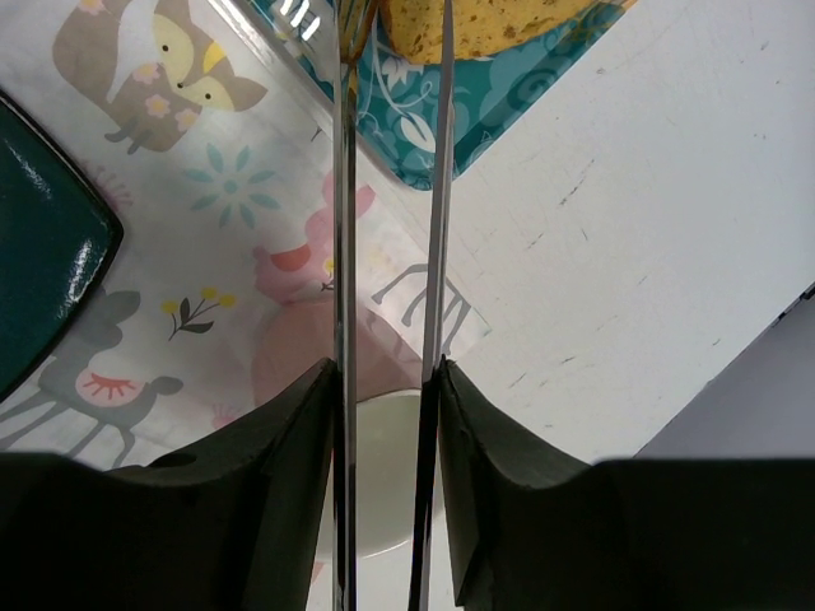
What distance is the dark teal plate located at column 60, row 232 from the camera at? Round it.
0.19 meters, roughly.

How far is the dark teal plate located at column 60, row 232 displaced sideways from the gripper fingers? Round it.
My estimate is 0.13 meters to the left.

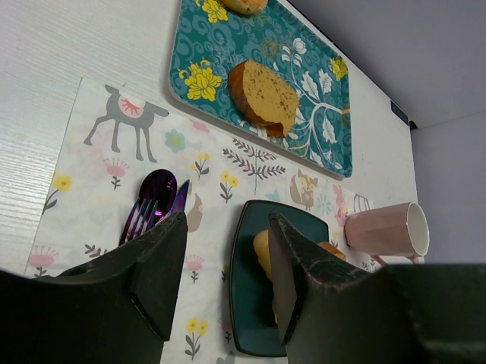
What distance is the dark teal plate located at column 255, row 330 from the camera at? Round it.
0.33 meters, roughly.

How far is the pink mug displaced sideways from the gripper fingers? Round it.
My estimate is 0.24 meters to the right.

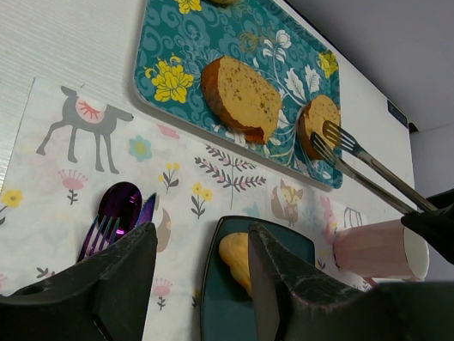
What distance is the dark teal plate located at column 228, row 324 from the camera at? Round it.
0.34 meters, roughly.

How far is the dark teal plate located at column 228, row 324 displaced sideways from the gripper fingers? Round it.
My estimate is 0.02 meters to the right.

